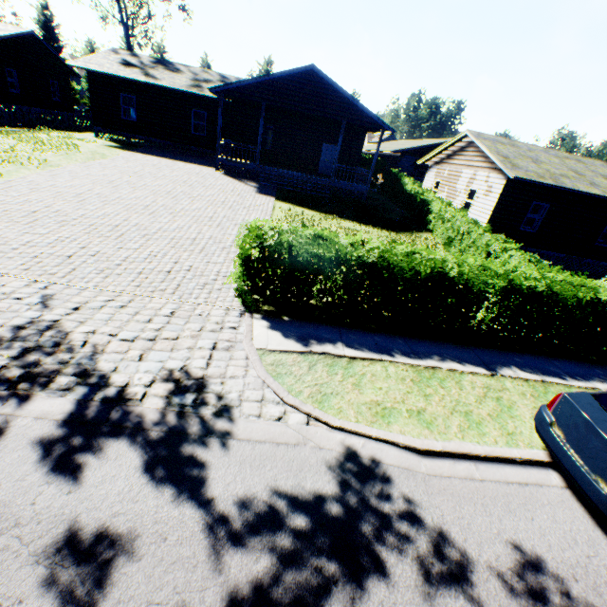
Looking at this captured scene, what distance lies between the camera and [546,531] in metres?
3.93

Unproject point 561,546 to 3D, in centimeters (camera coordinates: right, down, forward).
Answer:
(323, 304, 379)

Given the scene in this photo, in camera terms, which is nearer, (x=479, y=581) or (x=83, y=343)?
(x=479, y=581)

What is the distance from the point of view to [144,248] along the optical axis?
9.12 meters

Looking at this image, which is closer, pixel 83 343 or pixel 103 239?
pixel 83 343

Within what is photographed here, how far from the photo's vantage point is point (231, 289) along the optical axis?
809 cm

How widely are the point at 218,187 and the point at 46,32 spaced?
2098 inches

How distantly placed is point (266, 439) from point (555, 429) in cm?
441

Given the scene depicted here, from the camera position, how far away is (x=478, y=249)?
13664 mm

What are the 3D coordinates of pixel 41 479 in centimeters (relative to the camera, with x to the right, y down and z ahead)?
(-287, 192, 332)

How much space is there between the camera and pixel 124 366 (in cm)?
500

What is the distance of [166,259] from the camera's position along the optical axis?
879cm

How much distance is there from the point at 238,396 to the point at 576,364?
8789 millimetres

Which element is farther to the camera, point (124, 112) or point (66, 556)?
point (124, 112)

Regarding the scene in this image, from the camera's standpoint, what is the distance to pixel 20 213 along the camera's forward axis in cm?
944

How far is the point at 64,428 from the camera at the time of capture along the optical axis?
12.7ft

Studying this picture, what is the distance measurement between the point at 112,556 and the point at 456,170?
24.8m

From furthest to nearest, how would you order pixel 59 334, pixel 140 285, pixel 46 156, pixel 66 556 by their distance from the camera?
pixel 46 156 → pixel 140 285 → pixel 59 334 → pixel 66 556

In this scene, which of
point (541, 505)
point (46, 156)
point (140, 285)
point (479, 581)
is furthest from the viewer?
point (46, 156)

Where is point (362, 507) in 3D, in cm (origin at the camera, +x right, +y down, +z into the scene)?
(73, 251, 372)

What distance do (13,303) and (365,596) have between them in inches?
293

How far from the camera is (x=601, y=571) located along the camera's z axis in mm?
3619

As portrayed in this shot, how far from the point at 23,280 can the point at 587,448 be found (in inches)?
423
